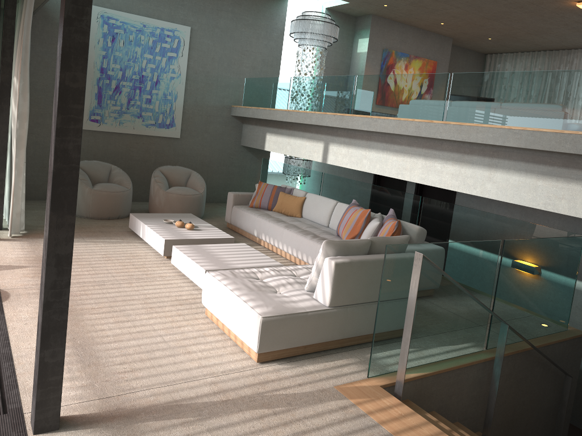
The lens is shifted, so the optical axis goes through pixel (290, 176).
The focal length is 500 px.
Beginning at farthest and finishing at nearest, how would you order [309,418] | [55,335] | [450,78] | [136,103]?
[450,78]
[136,103]
[309,418]
[55,335]

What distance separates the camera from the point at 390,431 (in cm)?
298

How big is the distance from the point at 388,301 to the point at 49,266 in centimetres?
223

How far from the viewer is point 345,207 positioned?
672 centimetres

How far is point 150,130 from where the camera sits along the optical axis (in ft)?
29.8

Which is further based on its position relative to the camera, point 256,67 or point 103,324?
point 256,67

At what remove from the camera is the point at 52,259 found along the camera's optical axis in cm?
249

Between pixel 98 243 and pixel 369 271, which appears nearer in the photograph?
pixel 369 271

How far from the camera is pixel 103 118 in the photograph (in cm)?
861

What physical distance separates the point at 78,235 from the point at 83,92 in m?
4.50

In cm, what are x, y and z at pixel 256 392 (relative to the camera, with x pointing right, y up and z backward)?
(-22, -139, -322)

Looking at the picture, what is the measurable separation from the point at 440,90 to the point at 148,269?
3889 millimetres

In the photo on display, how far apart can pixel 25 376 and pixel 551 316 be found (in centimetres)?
454

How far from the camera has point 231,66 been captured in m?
9.80

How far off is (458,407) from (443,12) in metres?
8.03

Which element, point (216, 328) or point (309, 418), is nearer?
point (309, 418)

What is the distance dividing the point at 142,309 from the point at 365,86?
4.26 m

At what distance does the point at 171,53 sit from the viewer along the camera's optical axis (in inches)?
358

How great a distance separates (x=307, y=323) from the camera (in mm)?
3726

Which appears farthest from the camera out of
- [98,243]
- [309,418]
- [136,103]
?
[136,103]

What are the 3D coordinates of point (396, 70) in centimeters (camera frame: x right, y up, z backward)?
(241, 241, -1144)

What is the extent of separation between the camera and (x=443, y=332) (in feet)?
13.1

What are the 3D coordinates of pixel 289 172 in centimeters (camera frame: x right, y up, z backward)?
(-4, 7, -957)
